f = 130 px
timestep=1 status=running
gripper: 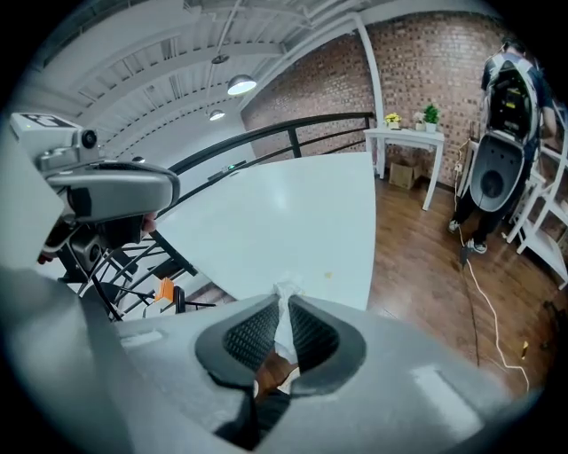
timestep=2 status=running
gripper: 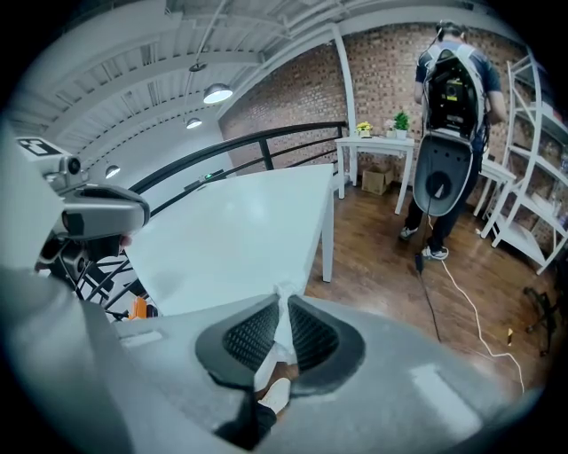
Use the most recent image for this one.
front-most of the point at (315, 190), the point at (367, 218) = the point at (315, 190)
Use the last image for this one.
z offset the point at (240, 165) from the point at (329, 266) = 23.0 cm
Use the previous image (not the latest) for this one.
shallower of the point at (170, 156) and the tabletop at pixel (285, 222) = the tabletop at pixel (285, 222)
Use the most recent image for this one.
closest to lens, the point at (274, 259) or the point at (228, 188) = the point at (274, 259)
